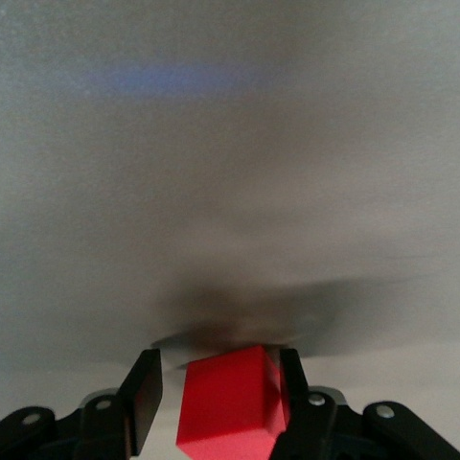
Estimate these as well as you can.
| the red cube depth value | 13.3 centimetres |
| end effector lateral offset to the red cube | 0.5 centimetres to the right |
